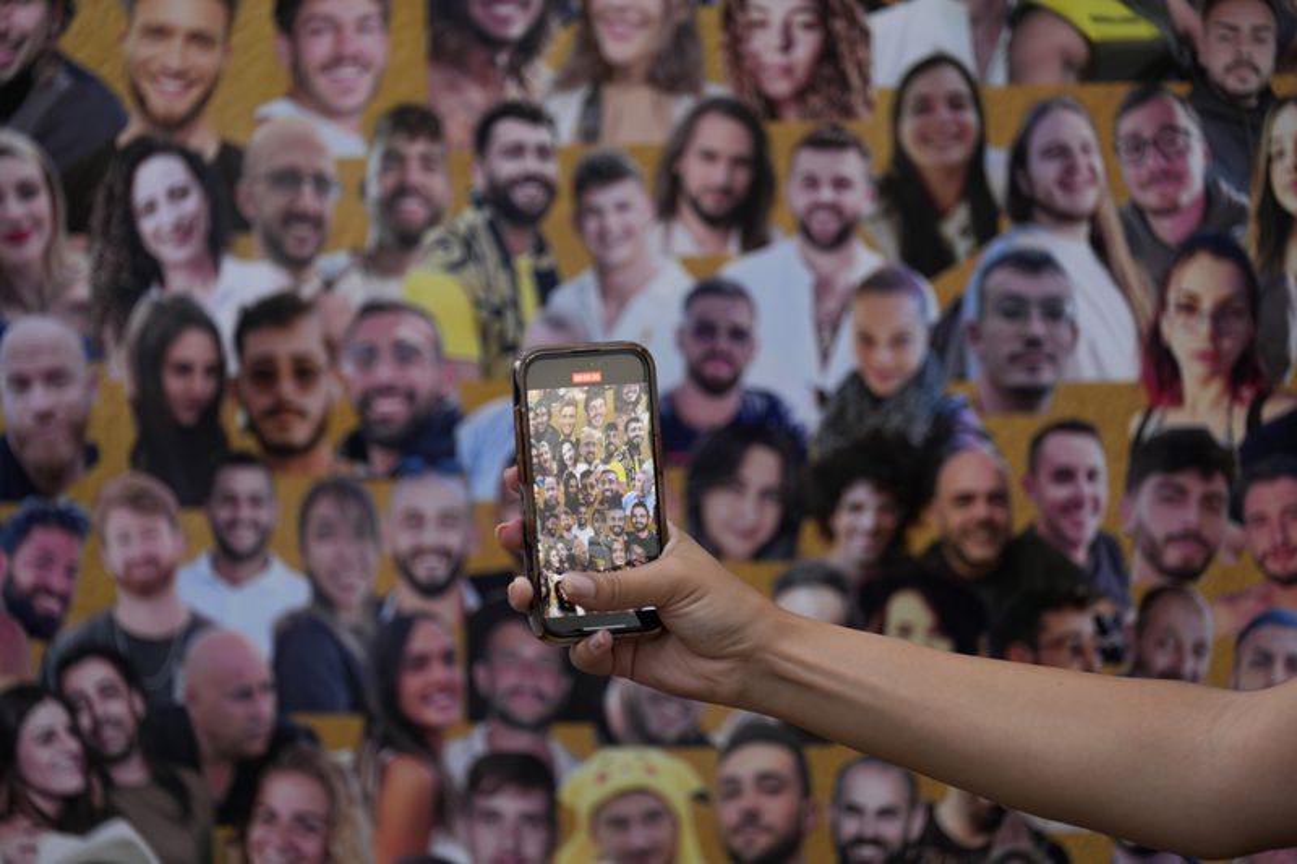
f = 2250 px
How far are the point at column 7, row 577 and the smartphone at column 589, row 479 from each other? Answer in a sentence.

They're about 0.57 metres apart.

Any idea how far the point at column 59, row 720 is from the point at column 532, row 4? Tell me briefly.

Roughly 0.59 metres.

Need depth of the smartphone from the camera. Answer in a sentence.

I'd say 1.18 metres.

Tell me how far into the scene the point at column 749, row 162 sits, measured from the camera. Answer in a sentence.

That's 1.53 metres.

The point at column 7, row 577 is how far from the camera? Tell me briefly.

Approximately 1.56 metres.

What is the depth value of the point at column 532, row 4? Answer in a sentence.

I'd estimate 1.52 metres.

